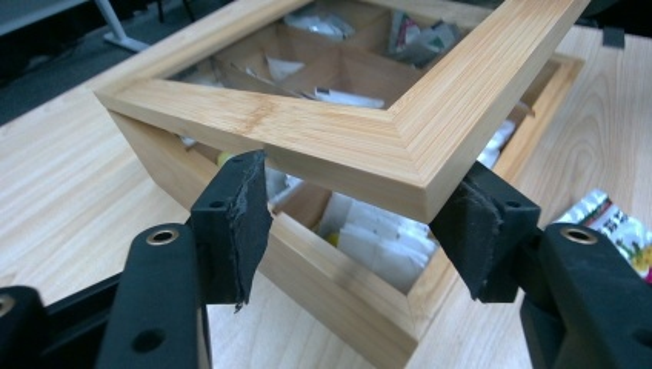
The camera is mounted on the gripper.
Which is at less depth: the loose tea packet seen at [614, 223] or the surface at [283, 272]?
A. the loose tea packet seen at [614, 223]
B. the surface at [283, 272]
B
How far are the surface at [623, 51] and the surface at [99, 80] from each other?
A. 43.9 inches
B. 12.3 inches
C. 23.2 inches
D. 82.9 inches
C
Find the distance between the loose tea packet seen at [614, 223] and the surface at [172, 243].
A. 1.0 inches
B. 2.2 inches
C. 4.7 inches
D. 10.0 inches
D
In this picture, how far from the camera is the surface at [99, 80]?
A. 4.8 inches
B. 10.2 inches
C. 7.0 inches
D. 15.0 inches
D
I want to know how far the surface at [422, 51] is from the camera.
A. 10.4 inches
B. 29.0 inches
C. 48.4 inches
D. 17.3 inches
A
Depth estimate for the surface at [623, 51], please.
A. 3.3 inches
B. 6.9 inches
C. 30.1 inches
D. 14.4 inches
D
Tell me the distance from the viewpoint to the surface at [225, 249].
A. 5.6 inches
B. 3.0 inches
B
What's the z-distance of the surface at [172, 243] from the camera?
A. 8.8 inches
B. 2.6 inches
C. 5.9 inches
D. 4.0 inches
B
